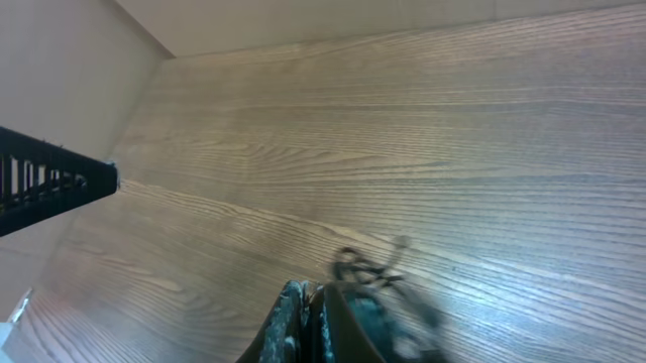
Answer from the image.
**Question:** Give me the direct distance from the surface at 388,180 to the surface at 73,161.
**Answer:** 39.2 centimeters.

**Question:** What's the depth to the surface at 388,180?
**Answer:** 48.2 centimeters.

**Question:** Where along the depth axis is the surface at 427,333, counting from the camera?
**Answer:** 37.8 centimeters.

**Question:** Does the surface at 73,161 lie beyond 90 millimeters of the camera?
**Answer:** Yes.

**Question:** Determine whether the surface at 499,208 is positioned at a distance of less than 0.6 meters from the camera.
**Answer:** Yes.

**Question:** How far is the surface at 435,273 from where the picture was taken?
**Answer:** 40.1 centimeters.

